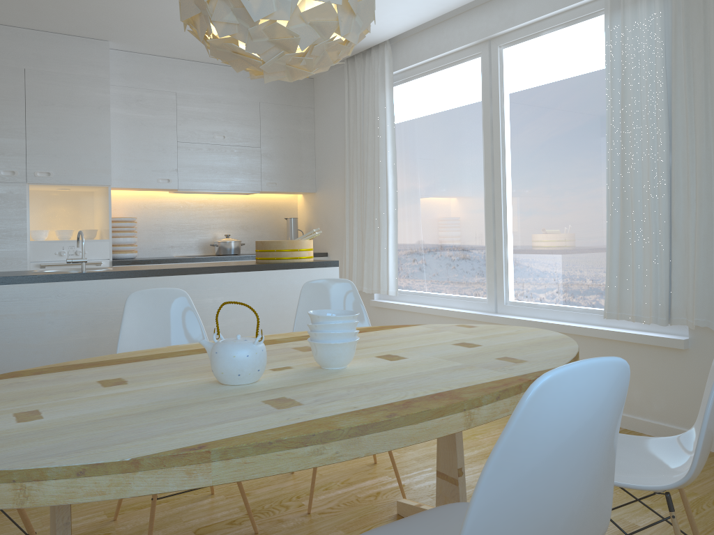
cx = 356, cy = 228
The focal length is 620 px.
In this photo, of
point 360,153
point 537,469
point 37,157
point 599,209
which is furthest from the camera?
point 360,153

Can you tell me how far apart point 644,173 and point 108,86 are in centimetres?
395

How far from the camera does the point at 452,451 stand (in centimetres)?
213

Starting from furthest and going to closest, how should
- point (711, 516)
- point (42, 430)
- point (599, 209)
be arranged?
point (599, 209), point (711, 516), point (42, 430)

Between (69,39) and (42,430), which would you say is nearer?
(42,430)

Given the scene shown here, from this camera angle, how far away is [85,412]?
4.49 feet

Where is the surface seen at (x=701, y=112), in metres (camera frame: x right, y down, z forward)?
(1.68, -0.57, 3.00)

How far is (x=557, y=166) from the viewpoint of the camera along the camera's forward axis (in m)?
3.91

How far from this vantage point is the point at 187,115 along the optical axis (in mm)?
5472

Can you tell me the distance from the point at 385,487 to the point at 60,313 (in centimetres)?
177

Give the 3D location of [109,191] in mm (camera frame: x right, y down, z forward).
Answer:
(-1973, -292, 4912)

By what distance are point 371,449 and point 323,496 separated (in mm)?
1550

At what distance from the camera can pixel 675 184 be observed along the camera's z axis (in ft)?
10.2

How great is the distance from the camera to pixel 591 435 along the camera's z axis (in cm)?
100

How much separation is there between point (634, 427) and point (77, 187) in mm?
4267

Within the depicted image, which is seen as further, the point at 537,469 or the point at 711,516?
the point at 711,516

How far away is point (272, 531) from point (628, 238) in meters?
2.30

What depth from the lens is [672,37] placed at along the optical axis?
313 cm

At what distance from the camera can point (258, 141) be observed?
5.85 m

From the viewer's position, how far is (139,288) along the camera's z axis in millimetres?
3255

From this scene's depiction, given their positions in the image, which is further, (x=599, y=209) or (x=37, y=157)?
(x=37, y=157)

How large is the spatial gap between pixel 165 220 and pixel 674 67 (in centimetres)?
434

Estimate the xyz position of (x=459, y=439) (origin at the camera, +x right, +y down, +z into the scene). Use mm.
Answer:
(351, 724, 2118)
